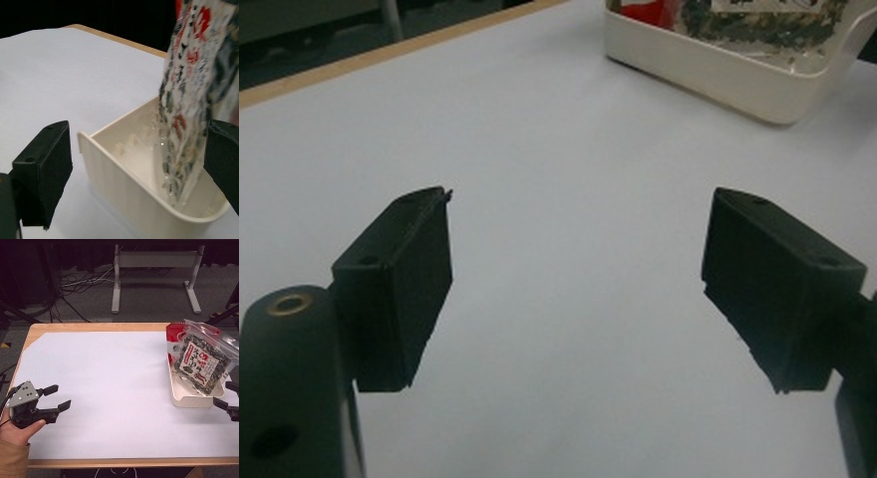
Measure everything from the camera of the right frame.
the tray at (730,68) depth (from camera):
0.377 metres
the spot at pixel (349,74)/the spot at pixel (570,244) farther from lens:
the spot at pixel (349,74)
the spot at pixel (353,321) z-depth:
0.078 metres
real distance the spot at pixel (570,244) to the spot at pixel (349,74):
0.302 metres
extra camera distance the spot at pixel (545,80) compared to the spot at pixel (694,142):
0.065 metres
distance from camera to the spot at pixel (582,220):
0.289 metres
